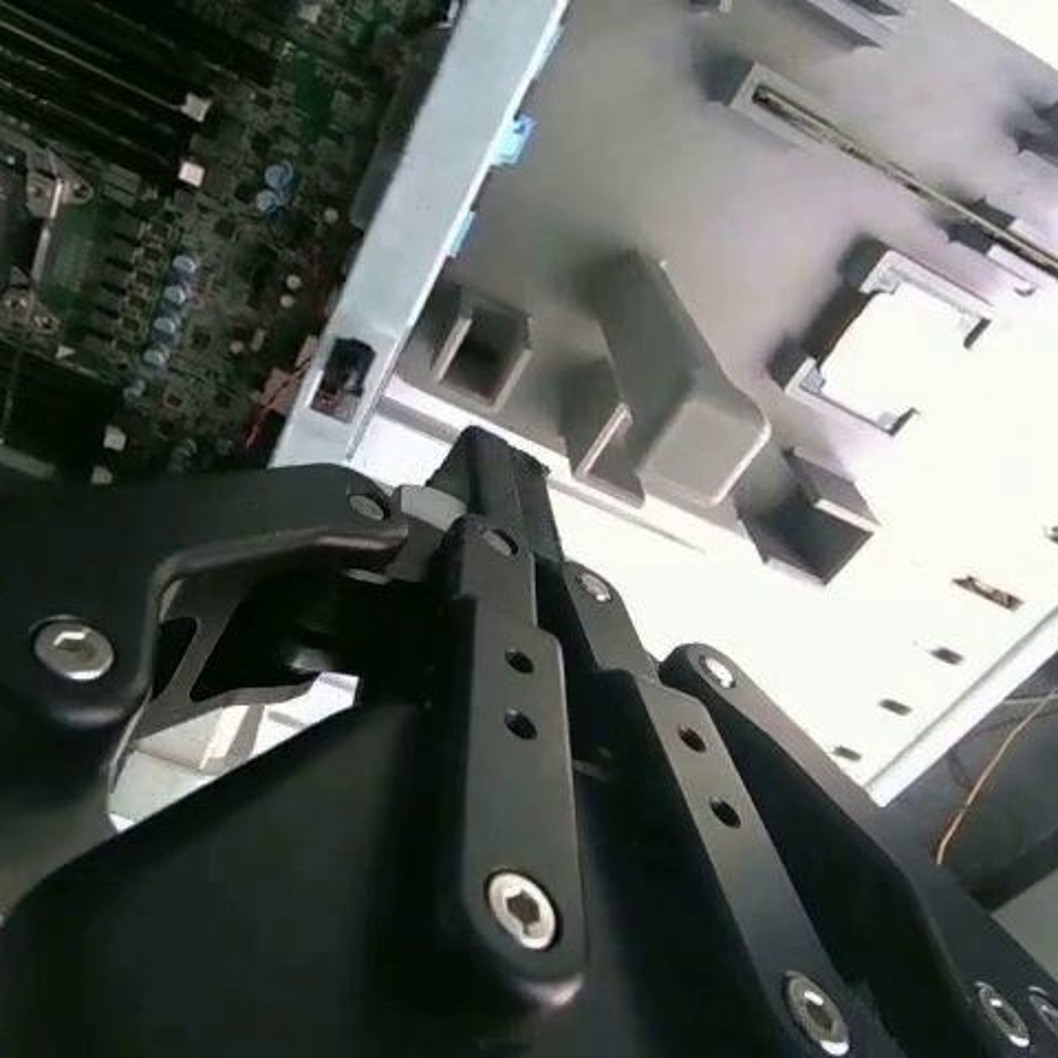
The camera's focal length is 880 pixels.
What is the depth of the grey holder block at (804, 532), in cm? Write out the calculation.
Actual size ≈ 4.6 cm
Endpoints: (783, 567), (841, 476)
Size in pixels = √((841 - 783)² + (567 - 476)²) = 108 px
Depth = focal length × actual size / size in pixels = 880 × 4.6 / 108 = 37.5 cm
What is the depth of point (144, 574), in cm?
8.3
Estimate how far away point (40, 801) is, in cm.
6.9
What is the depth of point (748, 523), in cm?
39.2
